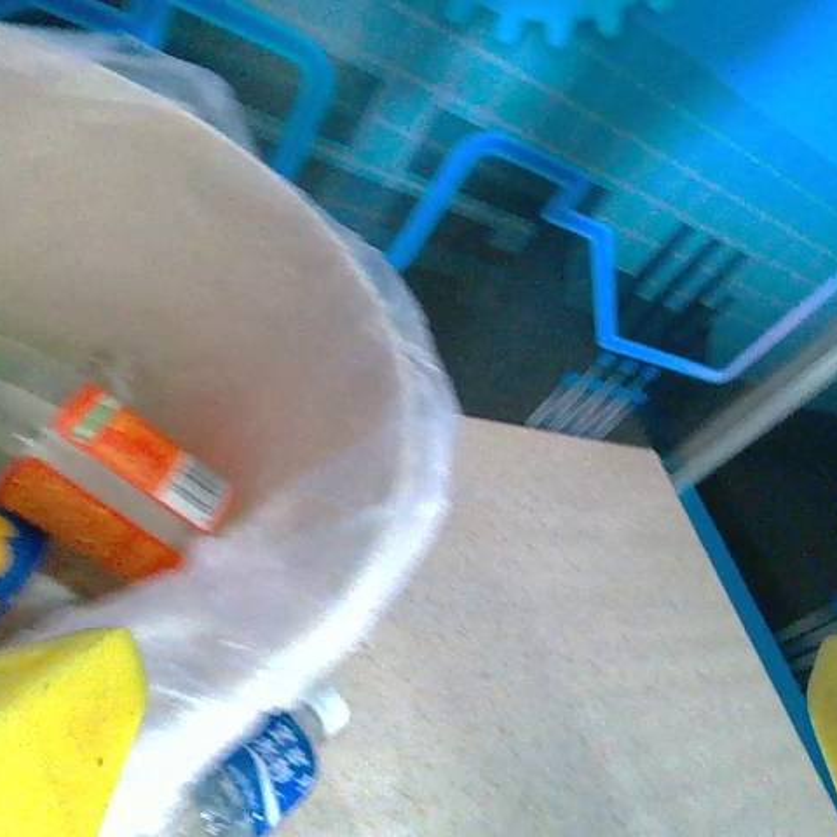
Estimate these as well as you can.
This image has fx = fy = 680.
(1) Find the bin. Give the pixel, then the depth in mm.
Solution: <283, 297>, 298 millimetres
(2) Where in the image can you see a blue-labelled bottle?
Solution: <253, 780>
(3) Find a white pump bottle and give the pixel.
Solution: not in view
